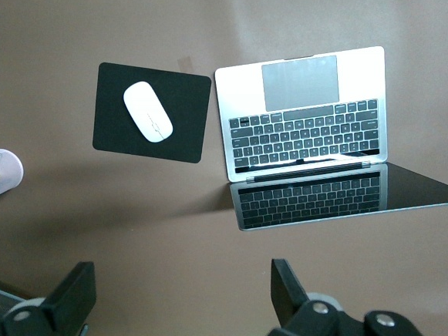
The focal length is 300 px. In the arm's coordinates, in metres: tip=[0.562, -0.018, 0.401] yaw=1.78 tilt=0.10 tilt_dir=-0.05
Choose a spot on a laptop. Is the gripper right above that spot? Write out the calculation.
Laptop: at (303, 116)
Spot straight below the gripper: (203, 148)
Offset right in the image ≈ 0.182 m
Offset up in the image ≈ 0.055 m
Image right, in the arm's axes = (cos(yaw), sin(yaw)) = (cos(1.78), sin(1.78)) = (-0.208, 0.978)
Image up, in the arm's axes = (-sin(yaw), cos(yaw)) = (-0.978, -0.208)
Move = offset right × image right + offset up × image up = 0.182 × (-0.208, 0.978) + 0.055 × (-0.978, -0.208) = (-0.092, 0.167) m
Target = tip + move = (0.562, -0.018) + (-0.092, 0.167) = (0.470, 0.149) m
Length of the move = √((-0.092)² + 0.167²) = 0.191 m
Lined up (within 0.02 m)? 0.191 ≥ 0.02, so no
